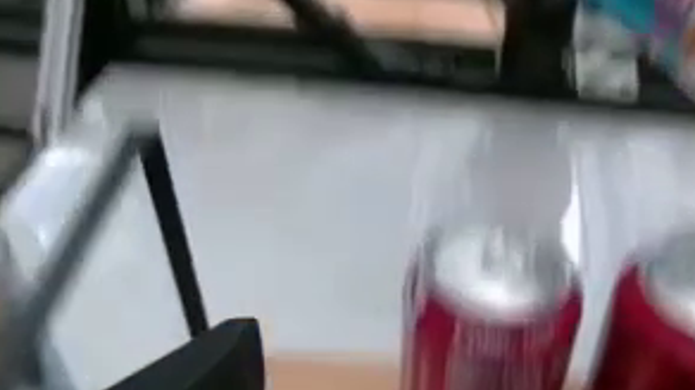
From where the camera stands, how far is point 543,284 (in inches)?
10.00

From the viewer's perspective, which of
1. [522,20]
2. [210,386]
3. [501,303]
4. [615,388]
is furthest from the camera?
[522,20]

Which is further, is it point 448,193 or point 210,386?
point 448,193

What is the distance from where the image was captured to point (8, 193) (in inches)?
22.30

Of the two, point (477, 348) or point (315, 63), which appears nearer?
point (477, 348)

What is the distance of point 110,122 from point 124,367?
0.25 meters

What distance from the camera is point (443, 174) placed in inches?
22.32

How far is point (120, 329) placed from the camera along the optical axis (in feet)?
1.52

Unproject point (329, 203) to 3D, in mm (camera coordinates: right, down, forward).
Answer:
(-11, 6, 547)

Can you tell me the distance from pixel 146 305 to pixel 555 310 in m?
0.30

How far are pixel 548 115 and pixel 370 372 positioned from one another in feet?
1.08

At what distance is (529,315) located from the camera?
0.805 feet

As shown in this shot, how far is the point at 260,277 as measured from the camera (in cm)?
49.4

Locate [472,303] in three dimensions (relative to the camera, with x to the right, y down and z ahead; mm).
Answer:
(42, 36, 251)

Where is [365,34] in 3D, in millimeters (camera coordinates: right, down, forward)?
(17, -134, 656)

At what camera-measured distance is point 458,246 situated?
272 millimetres

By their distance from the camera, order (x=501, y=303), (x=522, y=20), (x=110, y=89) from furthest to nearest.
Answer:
(x=110, y=89)
(x=522, y=20)
(x=501, y=303)

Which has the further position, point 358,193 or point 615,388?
point 358,193

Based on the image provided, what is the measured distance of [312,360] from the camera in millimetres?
381

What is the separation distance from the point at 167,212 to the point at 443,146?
298 millimetres

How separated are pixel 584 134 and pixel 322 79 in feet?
0.73

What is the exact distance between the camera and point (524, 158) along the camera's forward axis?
57.9 cm

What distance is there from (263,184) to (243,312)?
12.2 cm
